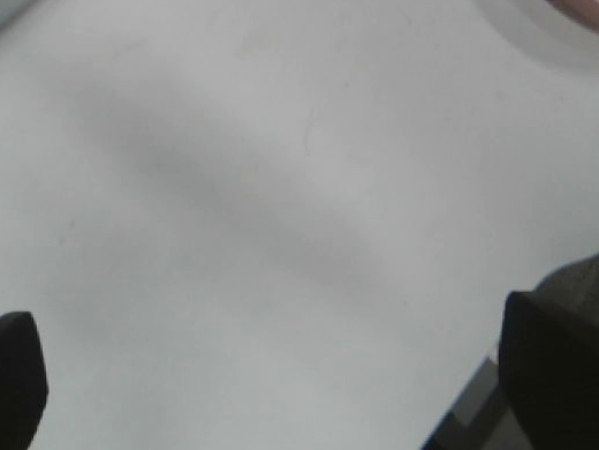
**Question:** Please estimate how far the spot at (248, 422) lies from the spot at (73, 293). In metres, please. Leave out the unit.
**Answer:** 0.112

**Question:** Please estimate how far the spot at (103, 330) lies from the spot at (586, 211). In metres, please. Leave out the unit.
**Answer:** 0.294

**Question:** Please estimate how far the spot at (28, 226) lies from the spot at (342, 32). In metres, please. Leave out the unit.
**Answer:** 0.209

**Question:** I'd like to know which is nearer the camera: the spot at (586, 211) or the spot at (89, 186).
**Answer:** spot at (89, 186)

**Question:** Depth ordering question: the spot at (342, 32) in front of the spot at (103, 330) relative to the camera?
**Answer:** nope

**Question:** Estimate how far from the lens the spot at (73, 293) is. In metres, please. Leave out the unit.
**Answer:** 0.288

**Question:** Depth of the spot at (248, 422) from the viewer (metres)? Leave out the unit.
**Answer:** 0.301

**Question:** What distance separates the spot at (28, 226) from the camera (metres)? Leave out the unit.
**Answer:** 0.287

